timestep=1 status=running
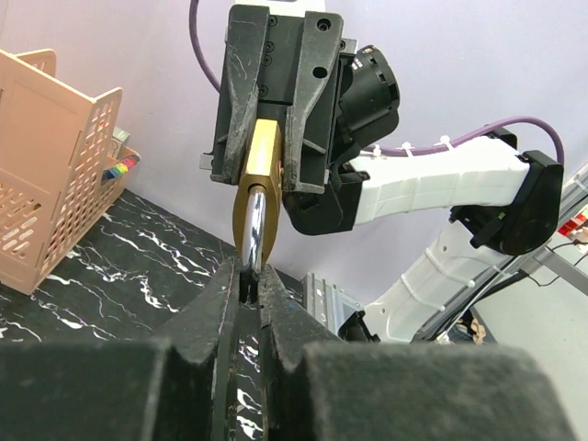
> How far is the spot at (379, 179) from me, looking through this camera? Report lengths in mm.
374
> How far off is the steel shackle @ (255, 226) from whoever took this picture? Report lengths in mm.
138
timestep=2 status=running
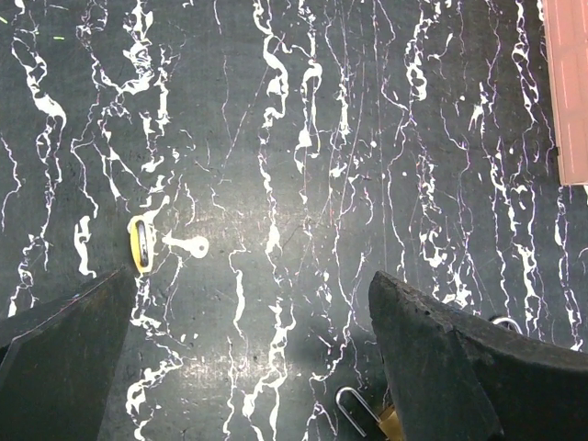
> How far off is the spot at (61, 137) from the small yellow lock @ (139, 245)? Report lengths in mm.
121
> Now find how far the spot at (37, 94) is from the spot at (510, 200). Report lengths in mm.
525
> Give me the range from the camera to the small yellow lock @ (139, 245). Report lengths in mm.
335
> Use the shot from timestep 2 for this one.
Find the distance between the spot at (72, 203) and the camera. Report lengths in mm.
336
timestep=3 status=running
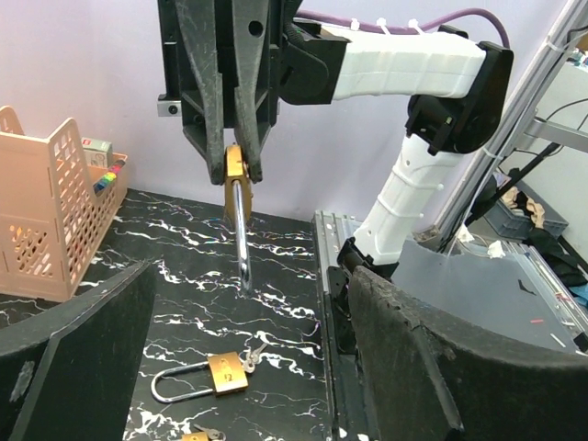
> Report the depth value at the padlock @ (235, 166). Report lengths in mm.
186
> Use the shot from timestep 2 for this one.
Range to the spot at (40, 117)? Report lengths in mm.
332
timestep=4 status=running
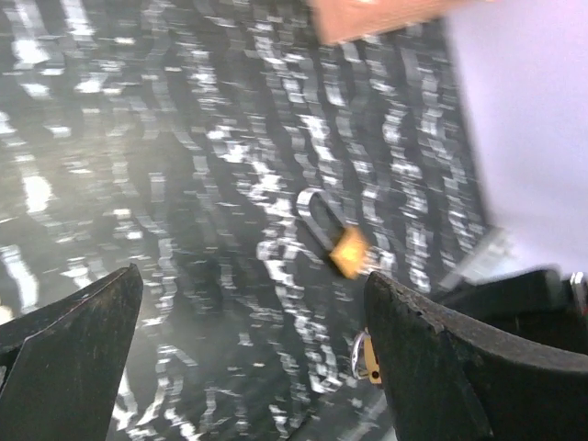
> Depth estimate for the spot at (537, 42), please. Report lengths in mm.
677
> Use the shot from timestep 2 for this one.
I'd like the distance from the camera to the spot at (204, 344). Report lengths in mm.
367
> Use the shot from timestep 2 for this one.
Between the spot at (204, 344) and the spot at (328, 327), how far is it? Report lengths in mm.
127
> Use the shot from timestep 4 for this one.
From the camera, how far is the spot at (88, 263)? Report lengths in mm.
314
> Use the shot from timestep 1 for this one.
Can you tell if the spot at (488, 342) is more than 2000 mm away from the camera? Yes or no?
yes
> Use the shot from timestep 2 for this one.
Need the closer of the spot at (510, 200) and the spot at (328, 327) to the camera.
spot at (328, 327)
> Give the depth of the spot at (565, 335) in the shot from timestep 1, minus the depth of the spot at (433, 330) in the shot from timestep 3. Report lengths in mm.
2445
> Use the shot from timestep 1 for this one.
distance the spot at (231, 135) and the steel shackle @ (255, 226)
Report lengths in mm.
56
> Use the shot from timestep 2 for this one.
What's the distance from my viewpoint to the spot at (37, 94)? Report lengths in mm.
332
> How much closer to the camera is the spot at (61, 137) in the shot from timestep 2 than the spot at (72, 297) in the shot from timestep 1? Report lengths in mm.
161
